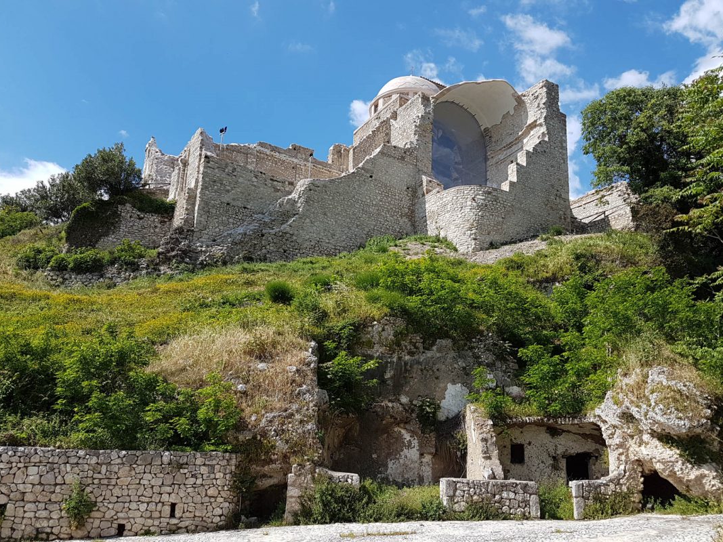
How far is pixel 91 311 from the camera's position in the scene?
52.3 feet

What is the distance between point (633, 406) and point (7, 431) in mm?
10653

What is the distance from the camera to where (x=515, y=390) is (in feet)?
44.6

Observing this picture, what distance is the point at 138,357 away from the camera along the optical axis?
11.5 meters

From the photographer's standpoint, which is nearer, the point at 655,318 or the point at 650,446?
the point at 650,446

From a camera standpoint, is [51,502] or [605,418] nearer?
[51,502]

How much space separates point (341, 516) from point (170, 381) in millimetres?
4162

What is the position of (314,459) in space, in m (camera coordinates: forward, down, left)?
(10.37, 3.29, 0.83)

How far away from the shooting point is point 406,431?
13.1 meters

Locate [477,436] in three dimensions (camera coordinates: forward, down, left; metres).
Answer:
(11.76, 3.31, -2.32)

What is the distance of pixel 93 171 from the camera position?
27197 millimetres

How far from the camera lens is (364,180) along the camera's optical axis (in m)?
26.0

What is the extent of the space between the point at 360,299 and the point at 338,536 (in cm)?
741

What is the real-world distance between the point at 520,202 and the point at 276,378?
1717 cm

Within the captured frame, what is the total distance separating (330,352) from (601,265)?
32.4 feet

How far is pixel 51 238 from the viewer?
2582 cm

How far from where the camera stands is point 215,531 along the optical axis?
951cm

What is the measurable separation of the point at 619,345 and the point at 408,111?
19.5 metres

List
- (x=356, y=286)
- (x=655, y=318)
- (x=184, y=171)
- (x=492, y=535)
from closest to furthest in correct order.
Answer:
(x=492, y=535) → (x=655, y=318) → (x=356, y=286) → (x=184, y=171)

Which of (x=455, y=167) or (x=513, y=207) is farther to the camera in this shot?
(x=455, y=167)

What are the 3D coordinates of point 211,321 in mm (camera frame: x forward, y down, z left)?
(14221, 1203, 3566)

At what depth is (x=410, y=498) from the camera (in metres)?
10.3

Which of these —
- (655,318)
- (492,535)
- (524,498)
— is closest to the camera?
(492,535)
